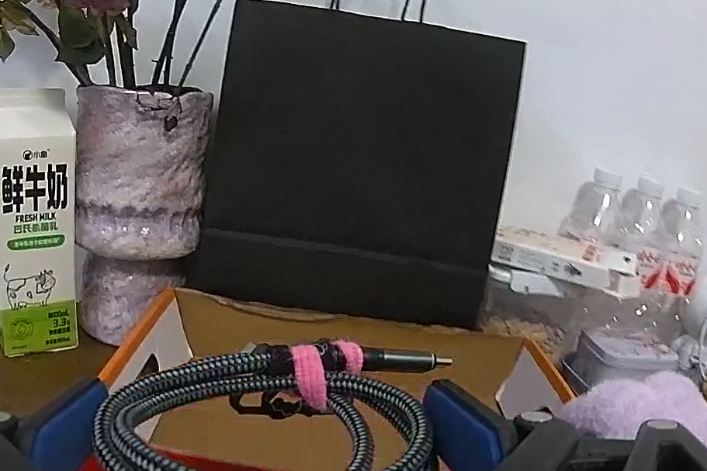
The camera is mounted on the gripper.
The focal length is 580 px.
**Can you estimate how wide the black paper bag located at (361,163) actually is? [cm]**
25.1 centimetres

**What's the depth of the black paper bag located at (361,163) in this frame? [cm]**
47.6 centimetres

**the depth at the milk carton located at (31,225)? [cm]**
46.0 centimetres

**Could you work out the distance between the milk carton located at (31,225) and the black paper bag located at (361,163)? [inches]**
11.1 inches

